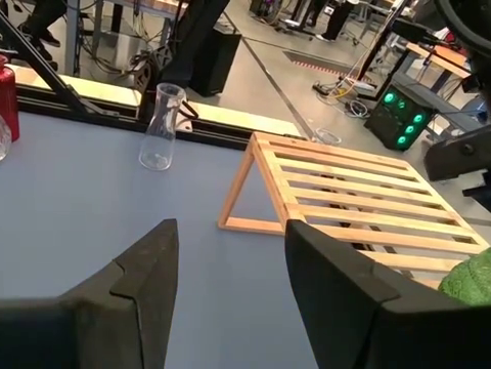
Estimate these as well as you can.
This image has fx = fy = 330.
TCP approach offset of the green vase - 0.095 metres
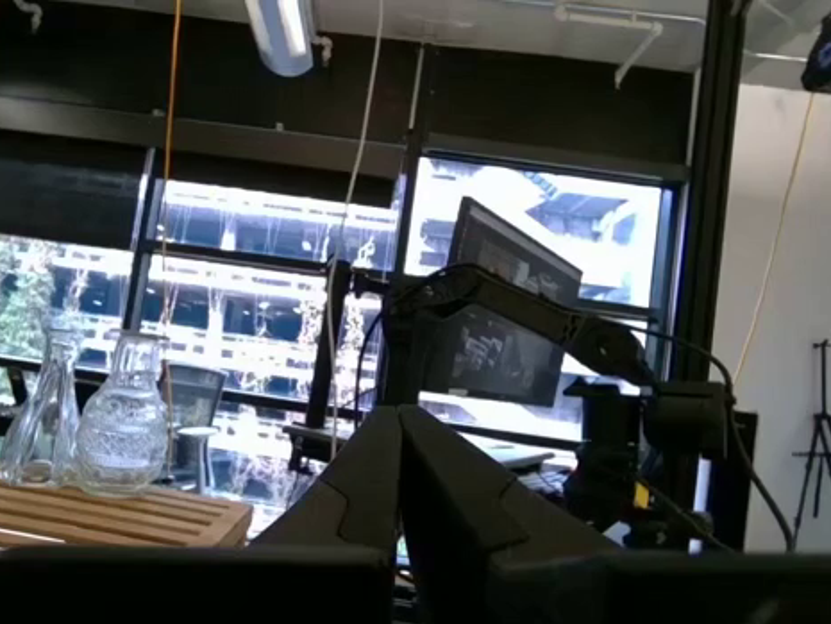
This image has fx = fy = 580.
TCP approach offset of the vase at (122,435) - 0.307 metres
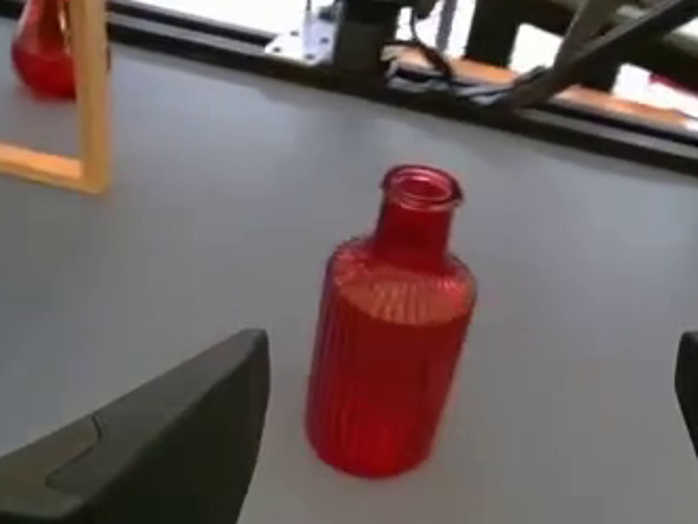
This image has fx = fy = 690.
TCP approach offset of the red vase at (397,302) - 0.128 metres
